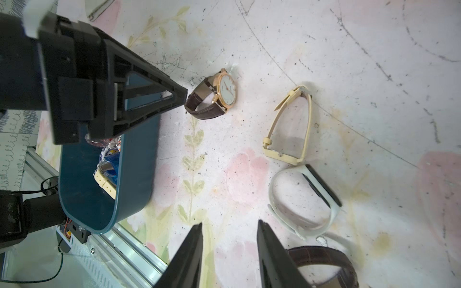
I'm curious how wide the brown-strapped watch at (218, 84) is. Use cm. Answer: Approx. 4.7 cm
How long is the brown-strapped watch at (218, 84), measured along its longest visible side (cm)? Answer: Approx. 6.6 cm
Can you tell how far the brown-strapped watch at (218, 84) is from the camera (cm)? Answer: Approx. 18.7 cm
